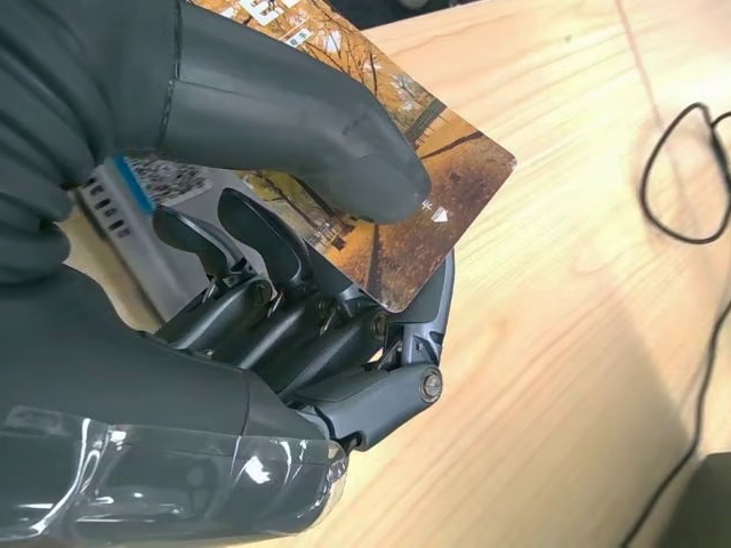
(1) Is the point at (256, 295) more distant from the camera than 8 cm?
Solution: Yes
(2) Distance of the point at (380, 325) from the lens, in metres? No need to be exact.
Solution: The depth is 0.14 m.
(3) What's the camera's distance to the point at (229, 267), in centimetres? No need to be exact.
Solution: 16 cm, roughly.
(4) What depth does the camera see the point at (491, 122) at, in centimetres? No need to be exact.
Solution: Depth: 32 cm.
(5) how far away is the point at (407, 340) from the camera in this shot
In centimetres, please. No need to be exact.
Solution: Depth: 13 cm.
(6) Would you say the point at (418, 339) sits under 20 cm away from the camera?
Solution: Yes
